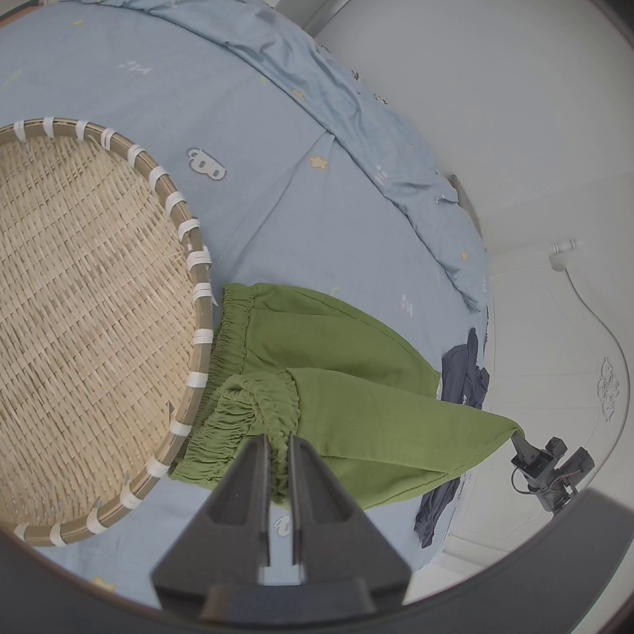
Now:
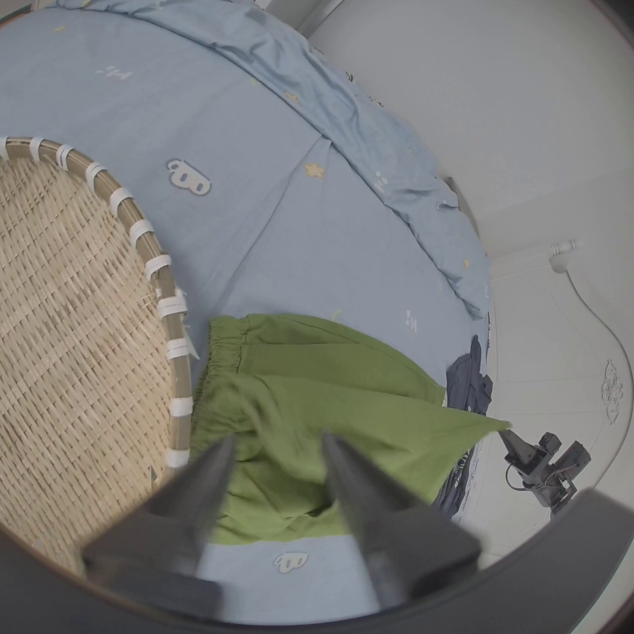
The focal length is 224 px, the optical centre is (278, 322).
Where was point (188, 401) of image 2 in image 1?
[210, 333]
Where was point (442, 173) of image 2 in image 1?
[445, 170]
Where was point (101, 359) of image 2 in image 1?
[127, 313]
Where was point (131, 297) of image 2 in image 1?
[159, 259]
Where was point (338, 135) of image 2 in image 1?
[341, 130]
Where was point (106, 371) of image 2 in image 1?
[131, 323]
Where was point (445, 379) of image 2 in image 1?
[441, 364]
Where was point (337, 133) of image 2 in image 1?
[341, 128]
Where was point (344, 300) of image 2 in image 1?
[342, 279]
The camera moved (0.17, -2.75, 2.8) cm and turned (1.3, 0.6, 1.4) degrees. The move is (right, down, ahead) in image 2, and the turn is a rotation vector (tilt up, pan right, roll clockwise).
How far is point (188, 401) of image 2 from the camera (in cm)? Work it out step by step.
Same point in image 1: (210, 333)
Lens distortion: too large to triangulate
Depth: about 9.8 cm
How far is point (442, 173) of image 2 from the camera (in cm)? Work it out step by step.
Same point in image 1: (445, 170)
Lens distortion: too large to triangulate
Depth: about 101.0 cm
